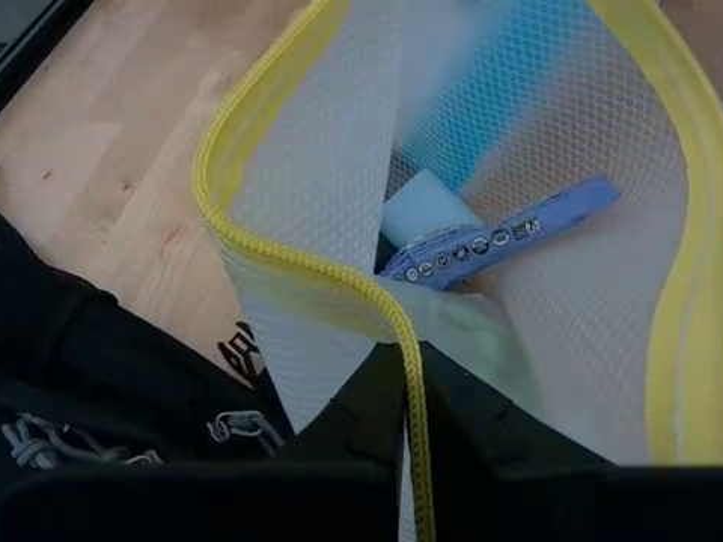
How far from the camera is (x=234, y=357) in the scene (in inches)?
10.37

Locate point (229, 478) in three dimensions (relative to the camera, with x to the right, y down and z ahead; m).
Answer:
(-0.009, 0.015, 0.034)

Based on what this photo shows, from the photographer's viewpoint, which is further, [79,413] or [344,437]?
[79,413]

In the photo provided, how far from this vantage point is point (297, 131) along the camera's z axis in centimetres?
13.3

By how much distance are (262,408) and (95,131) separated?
0.926 feet

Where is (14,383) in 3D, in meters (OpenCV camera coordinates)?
(-0.161, 0.052, 0.222)

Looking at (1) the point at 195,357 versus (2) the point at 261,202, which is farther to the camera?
(1) the point at 195,357

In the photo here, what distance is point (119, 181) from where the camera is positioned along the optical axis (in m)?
0.345

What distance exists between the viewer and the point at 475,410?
0.233 feet

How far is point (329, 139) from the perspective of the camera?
137mm

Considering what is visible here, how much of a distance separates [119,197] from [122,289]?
7.7cm

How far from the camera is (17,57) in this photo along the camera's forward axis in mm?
415

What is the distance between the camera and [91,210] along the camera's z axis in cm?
33.5

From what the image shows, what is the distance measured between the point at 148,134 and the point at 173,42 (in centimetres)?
10.9

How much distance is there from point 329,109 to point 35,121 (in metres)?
0.371

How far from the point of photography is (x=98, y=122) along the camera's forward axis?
381 millimetres

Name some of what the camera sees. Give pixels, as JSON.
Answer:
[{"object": "white block", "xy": [422, 204]}]

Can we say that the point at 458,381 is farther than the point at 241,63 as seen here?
No
